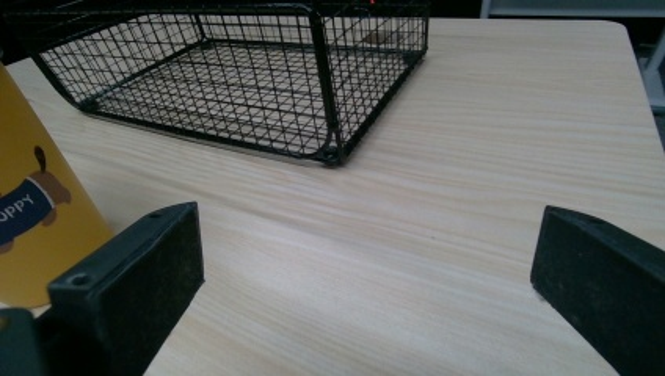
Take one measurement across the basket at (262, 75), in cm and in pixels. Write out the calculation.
True size ≈ 35.0 cm
Edges: (50, 82), (402, 82)
Apparent size = 402 − 50 = 352 px
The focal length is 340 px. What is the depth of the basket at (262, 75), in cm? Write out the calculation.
Distance = focal length × true size ÷ apparent size = 340 × 35.0 ÷ 352 = 33.8 cm
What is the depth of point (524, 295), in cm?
15.8
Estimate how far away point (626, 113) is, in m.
0.253
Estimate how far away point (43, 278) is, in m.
0.169
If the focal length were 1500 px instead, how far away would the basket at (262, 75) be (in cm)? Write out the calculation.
Distance = focal length × true size ÷ apparent size = 1500 × 35.0 ÷ 352 = 149.1 cm
